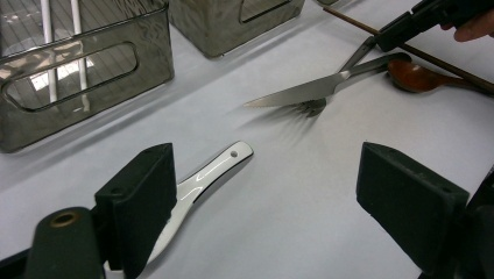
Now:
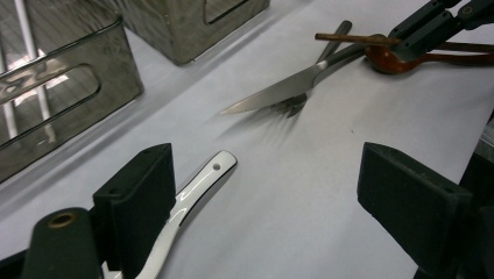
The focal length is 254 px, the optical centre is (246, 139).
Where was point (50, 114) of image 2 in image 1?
[87, 86]
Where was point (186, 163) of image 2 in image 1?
[205, 148]
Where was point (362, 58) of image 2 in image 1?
[384, 73]
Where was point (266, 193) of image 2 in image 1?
[277, 186]
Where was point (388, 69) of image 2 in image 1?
[408, 86]
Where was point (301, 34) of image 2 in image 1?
[327, 44]
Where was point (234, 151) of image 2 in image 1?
[251, 143]
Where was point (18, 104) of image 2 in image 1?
[60, 73]
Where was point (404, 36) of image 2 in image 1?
moved
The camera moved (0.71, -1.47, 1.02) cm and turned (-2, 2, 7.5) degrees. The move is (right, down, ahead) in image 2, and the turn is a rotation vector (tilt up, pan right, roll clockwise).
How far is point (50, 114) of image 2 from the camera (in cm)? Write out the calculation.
Same point in image 1: (87, 86)
Lens distortion: small
With the camera's turn undone = (87, 86) rotated by (2, -2, -7.5) degrees = (67, 98)
Parallax in x = 67 − 50 = 17 px
Pixels from centre = 67 − 246 = -179 px
Depth = (focal length × move right − pixels from centre × move ahead) / parallax = (254 × 0.71 − (-179) × 1.02) / 17 = (180.34 − (-182.58)) / 17 = 362.92 / 17 = 21.3 cm
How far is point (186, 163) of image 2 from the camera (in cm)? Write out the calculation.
Same point in image 1: (205, 148)
Lens distortion: small
With the camera's turn undone = (205, 148) rotated by (2, -2, -7.5) degrees = (197, 145)
Parallax in y = 145 − 163 = -18 px
Pixels from centre = 145 − 139 = 6 px
Depth = (focal length × move down − pixels from centre × move ahead) / parallax = (254 × (-1.47) − 6 × 1.02) / (-18) = (-373.38 − 6.12) / (-18) = -379.5 / (-18) = 21.1 cm
